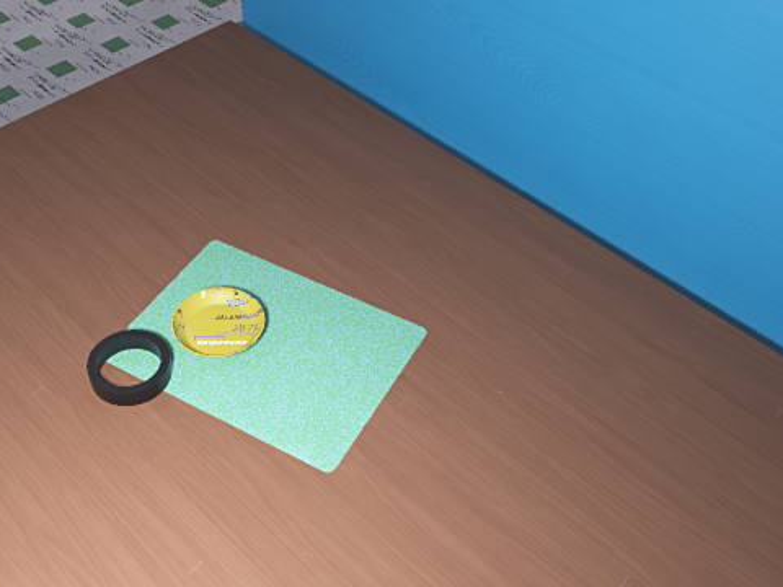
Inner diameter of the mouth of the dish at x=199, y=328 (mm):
111
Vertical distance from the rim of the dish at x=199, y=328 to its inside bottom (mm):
15
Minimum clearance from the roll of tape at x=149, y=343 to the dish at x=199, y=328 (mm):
15
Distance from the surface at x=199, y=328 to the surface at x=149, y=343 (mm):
68
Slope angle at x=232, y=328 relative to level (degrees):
0
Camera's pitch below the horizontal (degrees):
47
